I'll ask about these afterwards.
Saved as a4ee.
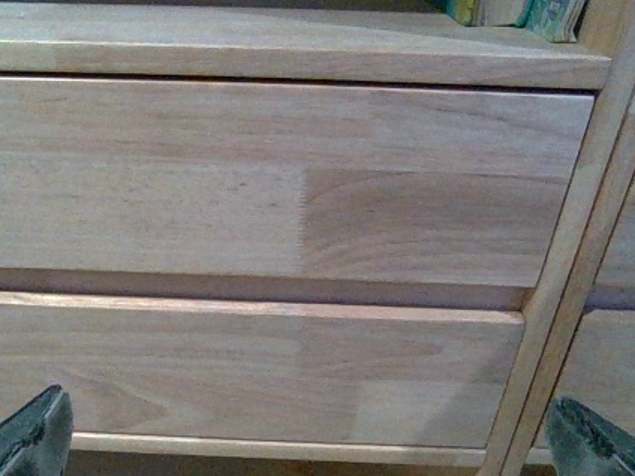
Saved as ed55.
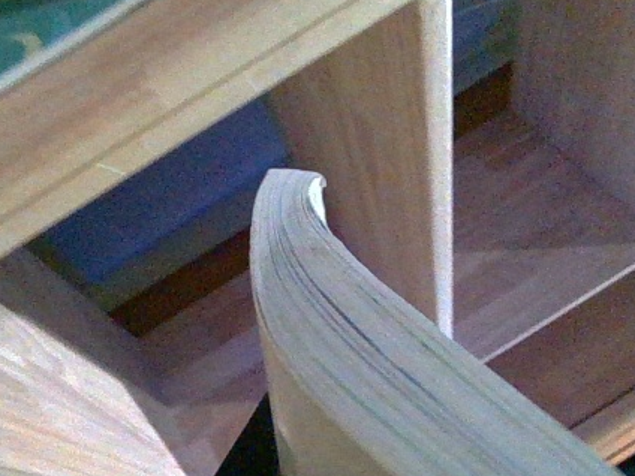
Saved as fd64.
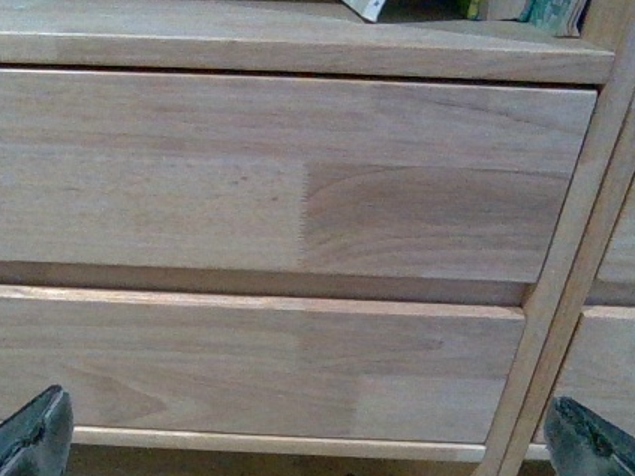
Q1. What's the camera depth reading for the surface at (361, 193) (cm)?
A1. 39.0

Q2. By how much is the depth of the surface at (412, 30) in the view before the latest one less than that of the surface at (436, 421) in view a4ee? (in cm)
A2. 18.7

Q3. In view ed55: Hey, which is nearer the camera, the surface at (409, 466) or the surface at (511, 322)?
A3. surface at (409, 466)

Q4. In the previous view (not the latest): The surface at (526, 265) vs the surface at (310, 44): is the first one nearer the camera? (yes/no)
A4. No

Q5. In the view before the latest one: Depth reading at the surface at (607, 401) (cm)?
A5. 80.6

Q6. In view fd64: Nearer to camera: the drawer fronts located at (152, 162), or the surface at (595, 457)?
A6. surface at (595, 457)

